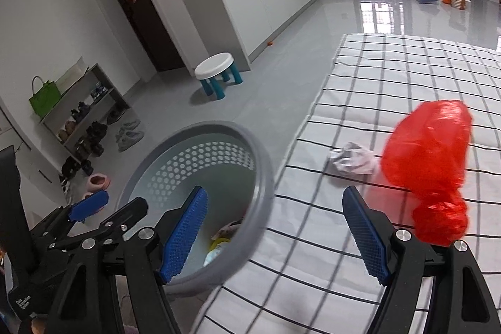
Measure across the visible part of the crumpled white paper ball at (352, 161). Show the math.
Physical span ~ 3.3 cm
Opposite edges: (350, 174), (357, 143)
Apparent span = sqrt((357 - 350)**2 + (174 - 143)**2) = 32 px
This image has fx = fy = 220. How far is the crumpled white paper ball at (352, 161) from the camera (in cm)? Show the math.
Depth = focal length * physical span / apparent span = 220 * 3.3 / 32 = 22.7 cm
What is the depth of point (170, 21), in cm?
137.6
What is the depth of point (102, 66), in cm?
170.4
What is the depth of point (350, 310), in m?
0.134
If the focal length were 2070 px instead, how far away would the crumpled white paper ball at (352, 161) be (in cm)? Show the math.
Depth = focal length * physical span / apparent span = 2070 * 3.3 / 32 = 213.5 cm
